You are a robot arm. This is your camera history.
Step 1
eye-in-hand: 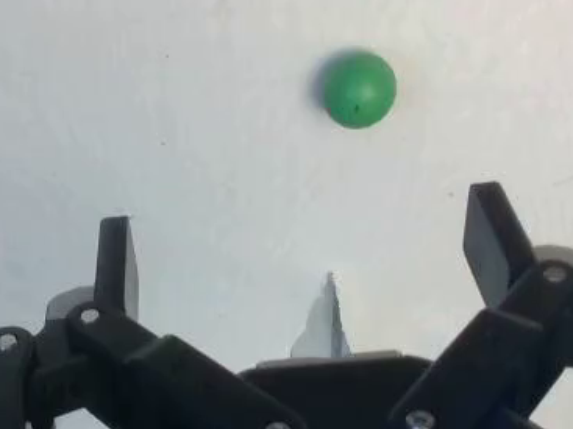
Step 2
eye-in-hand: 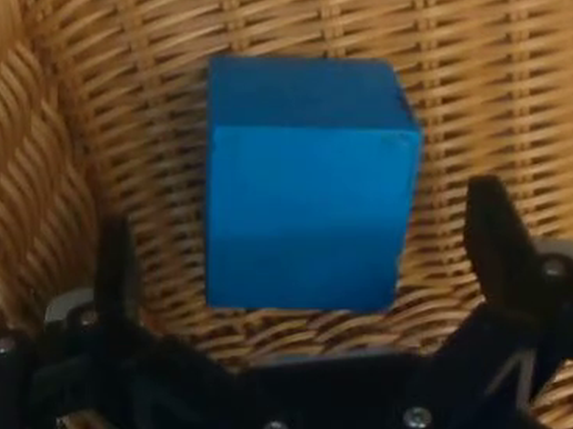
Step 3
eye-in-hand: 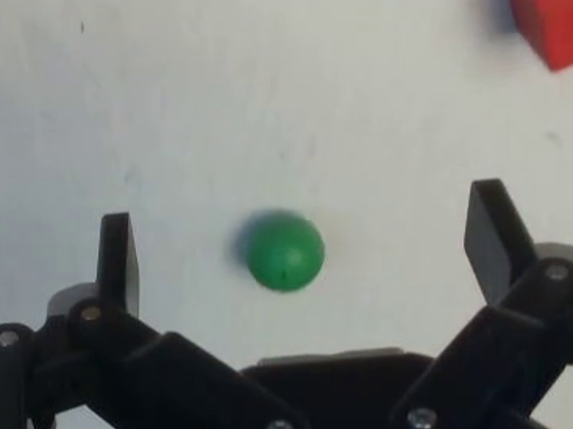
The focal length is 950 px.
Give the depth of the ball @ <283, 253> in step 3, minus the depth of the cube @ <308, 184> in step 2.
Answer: 279 millimetres
